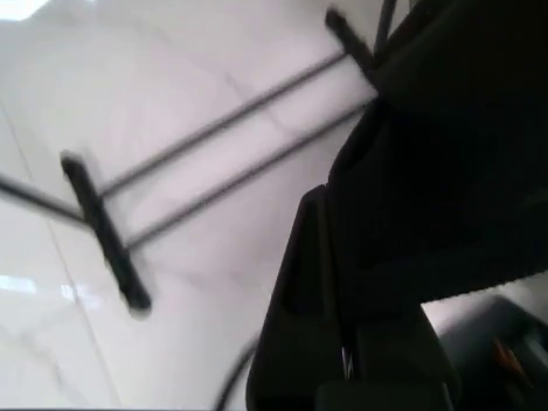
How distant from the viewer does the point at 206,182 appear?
2.795ft

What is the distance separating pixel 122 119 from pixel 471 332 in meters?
0.84

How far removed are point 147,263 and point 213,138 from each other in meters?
0.31

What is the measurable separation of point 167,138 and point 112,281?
33.9 cm

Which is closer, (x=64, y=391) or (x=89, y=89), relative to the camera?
(x=64, y=391)

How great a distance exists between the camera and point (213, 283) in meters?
0.78

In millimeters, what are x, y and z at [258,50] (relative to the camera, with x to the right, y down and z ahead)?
(-36, -383, 944)

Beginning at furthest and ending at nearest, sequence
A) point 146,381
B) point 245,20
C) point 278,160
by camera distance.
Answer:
point 245,20
point 278,160
point 146,381

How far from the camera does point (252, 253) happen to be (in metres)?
0.79

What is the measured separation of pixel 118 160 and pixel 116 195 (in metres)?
0.09

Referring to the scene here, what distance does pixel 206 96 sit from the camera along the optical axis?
92.1 cm

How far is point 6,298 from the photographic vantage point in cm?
81.7

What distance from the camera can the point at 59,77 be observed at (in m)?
0.97

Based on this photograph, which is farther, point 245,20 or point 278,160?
point 245,20

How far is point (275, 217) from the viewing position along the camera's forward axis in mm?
812

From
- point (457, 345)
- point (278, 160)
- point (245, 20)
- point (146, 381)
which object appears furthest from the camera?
point (245, 20)

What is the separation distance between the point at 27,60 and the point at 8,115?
0.16m

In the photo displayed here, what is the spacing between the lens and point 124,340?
0.77 meters

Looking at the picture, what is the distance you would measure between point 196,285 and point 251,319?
0.13 metres

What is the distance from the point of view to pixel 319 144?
850 mm

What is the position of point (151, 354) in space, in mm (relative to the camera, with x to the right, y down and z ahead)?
(-237, 289, 752)

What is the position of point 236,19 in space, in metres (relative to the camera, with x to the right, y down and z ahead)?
(-0.094, -0.478, 0.979)
